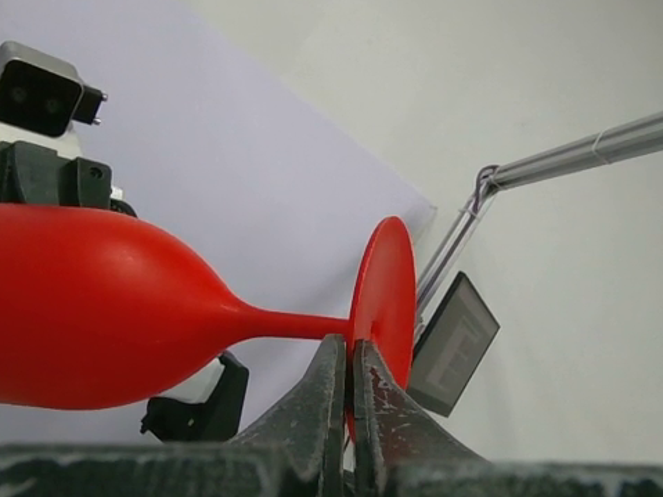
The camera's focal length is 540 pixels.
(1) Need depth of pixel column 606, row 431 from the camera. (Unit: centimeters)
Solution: It's about 123.0 centimeters away.
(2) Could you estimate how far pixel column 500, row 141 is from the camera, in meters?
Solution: It's about 1.152 meters away.
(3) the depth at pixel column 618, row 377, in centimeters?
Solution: 124.7 centimeters or so.
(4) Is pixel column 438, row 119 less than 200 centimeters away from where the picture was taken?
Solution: Yes
